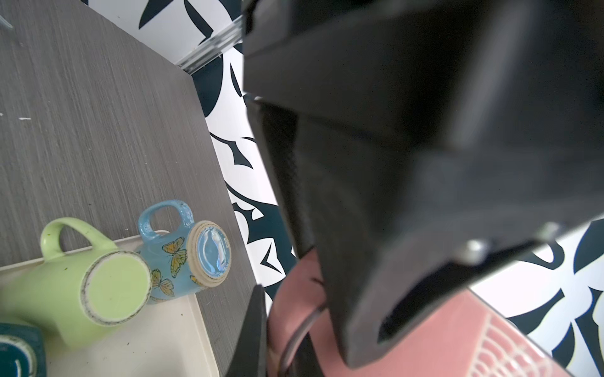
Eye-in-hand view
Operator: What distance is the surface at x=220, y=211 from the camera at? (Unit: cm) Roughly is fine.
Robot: It's about 53 cm away.
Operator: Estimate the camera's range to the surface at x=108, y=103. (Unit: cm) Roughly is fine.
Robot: I'd say 35 cm.
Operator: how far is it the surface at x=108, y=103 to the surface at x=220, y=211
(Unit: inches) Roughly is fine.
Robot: Looks like 11 in.
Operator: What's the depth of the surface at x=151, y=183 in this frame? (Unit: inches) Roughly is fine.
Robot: The depth is 15 in.
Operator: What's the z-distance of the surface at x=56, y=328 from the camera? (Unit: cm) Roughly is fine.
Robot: Somewhere near 16 cm.
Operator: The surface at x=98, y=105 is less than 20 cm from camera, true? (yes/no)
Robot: No.
